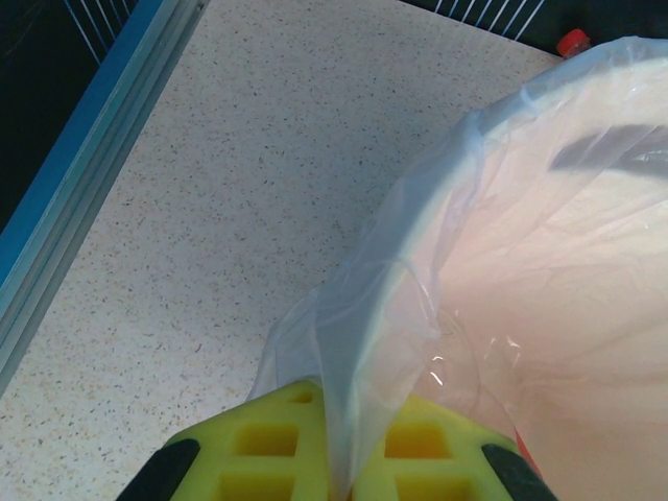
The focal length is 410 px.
distance from camera to point 88,482, in mm? Answer: Around 310 mm.
Give the depth of the blue frame rail at 84,177 relative to the camera. (Unit: mm) Answer: Around 385 mm.
How far back from the lens is point 62,38, in mm? Answer: Around 366 mm.
